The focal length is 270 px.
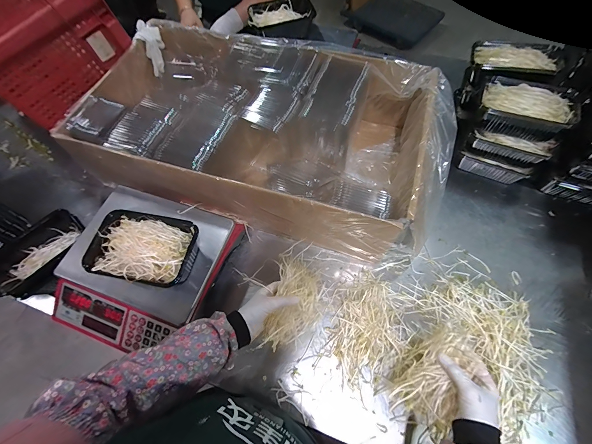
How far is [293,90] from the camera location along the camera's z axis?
0.631 m

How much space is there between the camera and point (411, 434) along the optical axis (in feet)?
1.587

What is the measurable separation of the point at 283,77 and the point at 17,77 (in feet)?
1.941

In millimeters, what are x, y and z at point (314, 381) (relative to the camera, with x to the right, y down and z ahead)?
(36, 305, 521)

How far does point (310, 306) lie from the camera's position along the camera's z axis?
0.495m

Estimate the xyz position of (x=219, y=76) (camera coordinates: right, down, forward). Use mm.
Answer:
(-206, -391, 732)

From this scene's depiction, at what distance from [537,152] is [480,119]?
5.44 inches

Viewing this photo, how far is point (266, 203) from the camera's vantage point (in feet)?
1.695

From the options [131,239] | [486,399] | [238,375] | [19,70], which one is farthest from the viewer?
[19,70]

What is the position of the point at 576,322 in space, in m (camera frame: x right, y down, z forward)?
(0.565, 0.203, 0.547)

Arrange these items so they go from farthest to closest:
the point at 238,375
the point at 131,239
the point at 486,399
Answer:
the point at 238,375 > the point at 131,239 > the point at 486,399

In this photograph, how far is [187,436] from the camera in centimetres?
27.3

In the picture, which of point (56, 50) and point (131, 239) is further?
point (56, 50)

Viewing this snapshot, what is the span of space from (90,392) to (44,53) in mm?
736

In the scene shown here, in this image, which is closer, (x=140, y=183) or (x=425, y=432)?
(x=425, y=432)

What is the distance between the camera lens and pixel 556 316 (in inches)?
21.77

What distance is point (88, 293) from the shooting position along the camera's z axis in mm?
538

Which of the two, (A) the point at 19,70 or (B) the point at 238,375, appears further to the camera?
(A) the point at 19,70

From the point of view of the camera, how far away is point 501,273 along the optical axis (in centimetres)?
59.5

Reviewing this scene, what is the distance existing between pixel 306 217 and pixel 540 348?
20.31 inches

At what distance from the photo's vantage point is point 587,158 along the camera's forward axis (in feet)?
1.844

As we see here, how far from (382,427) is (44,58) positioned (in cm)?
105.2

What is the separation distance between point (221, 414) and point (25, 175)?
924 millimetres
